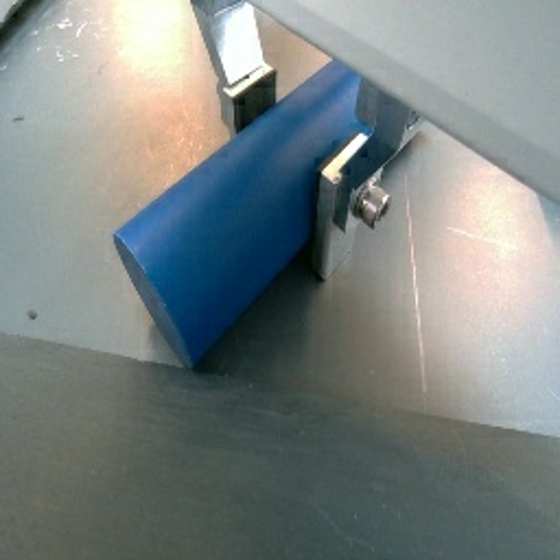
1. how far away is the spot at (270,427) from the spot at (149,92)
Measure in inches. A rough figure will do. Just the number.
7
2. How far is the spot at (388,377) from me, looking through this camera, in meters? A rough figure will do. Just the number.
0.12
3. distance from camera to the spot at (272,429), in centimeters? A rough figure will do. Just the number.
9
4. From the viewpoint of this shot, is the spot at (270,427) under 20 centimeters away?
yes
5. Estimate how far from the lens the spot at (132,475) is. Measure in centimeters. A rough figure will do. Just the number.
6
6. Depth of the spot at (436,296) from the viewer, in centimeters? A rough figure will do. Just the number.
13
